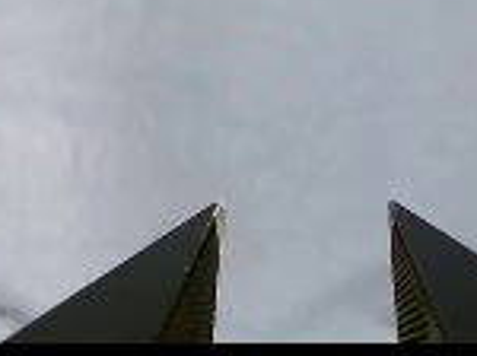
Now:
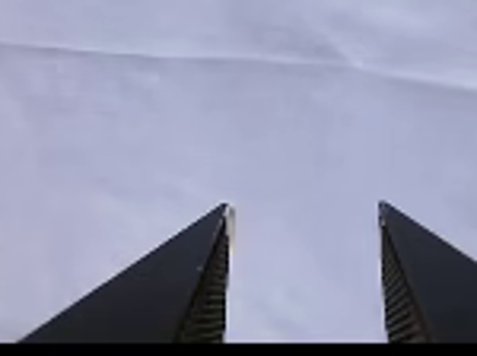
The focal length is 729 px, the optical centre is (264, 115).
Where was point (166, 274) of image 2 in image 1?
on the gripper
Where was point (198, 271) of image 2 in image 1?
on the gripper
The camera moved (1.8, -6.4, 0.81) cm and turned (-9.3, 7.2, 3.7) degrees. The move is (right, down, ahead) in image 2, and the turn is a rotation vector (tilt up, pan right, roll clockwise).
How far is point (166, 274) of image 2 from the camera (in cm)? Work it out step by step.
In image 1: it moves with the camera, so can't triangulate
Estimated depth ~ 12.8 cm
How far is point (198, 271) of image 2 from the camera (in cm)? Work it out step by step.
In image 1: it moves with the camera, so can't triangulate
Estimated depth ~ 13.3 cm
